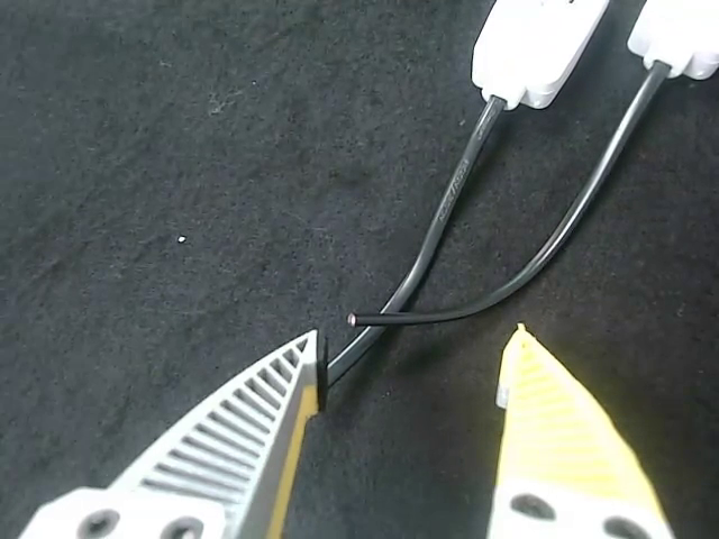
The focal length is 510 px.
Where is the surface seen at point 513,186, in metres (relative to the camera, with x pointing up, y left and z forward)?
(0.024, -0.052, 0.161)

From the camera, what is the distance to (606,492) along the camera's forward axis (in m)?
0.08

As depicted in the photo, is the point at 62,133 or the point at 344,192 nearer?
the point at 344,192

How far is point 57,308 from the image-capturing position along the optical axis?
17.7cm

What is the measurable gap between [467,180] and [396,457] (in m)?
0.09

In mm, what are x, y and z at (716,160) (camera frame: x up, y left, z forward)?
(31, -110, 153)

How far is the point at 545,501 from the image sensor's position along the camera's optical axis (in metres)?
0.07

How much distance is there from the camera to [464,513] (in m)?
0.14

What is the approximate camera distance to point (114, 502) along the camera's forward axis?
7.3 cm

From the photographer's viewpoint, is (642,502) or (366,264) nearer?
(642,502)

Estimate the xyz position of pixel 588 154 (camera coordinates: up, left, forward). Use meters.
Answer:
(0.034, -0.075, 0.160)

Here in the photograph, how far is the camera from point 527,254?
0.15 m

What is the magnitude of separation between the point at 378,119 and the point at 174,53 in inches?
3.36

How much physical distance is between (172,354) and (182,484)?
9.1cm

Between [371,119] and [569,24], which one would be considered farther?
[371,119]

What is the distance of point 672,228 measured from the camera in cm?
15.0

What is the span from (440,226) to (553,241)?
0.109 feet

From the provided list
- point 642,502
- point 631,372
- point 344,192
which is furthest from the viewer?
point 344,192

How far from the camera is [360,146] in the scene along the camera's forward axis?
0.17 metres

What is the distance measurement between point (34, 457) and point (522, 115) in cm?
19.3

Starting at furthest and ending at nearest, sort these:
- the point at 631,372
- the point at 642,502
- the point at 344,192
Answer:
the point at 344,192 → the point at 631,372 → the point at 642,502

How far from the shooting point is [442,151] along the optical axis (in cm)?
16.8

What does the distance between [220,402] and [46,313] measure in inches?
4.40
